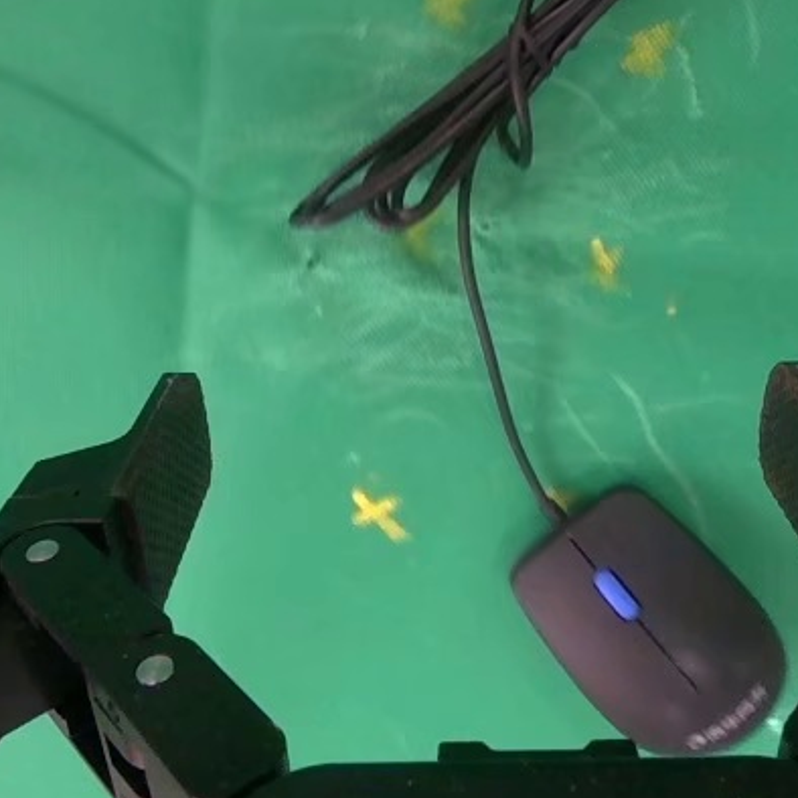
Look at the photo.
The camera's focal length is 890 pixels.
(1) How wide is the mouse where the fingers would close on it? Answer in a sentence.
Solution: The width of the mouse is 6.3 cm.
